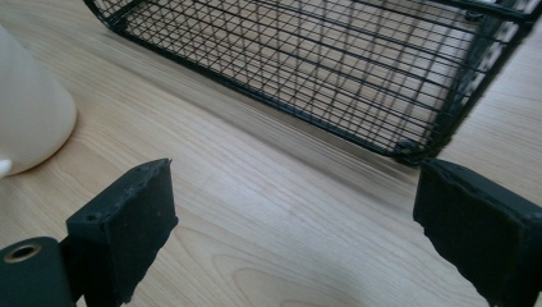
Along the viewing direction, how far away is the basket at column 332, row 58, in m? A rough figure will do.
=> The basket at column 332, row 58 sits about 0.23 m away.
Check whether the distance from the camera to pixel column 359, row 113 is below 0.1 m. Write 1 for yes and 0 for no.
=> 0
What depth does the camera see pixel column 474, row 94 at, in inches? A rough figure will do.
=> I'd estimate 5 in.
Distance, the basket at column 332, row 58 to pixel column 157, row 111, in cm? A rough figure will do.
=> That's roughly 15 cm.
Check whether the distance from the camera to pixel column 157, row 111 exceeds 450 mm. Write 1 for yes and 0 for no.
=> 0
